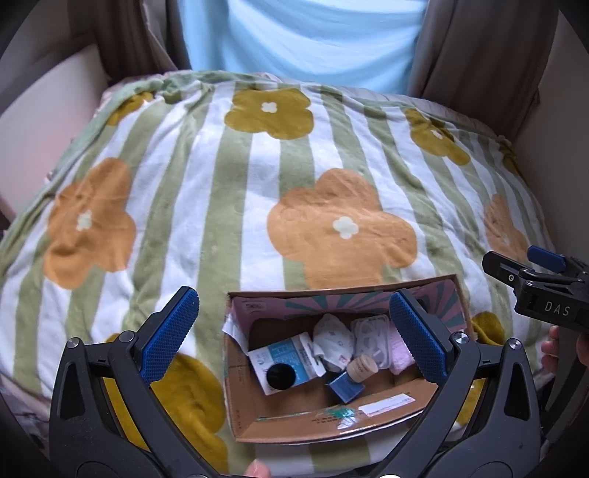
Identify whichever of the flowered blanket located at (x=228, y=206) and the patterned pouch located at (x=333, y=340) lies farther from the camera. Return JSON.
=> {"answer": "flowered blanket"}
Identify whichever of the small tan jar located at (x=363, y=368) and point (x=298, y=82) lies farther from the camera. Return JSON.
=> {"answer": "point (x=298, y=82)"}
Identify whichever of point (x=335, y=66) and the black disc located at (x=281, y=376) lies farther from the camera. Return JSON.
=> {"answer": "point (x=335, y=66)"}
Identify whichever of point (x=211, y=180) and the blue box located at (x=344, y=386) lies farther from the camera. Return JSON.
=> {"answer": "point (x=211, y=180)"}
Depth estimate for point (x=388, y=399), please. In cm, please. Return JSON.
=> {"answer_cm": 24.3}
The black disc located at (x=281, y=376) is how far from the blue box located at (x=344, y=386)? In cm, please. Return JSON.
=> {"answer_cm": 9.7}
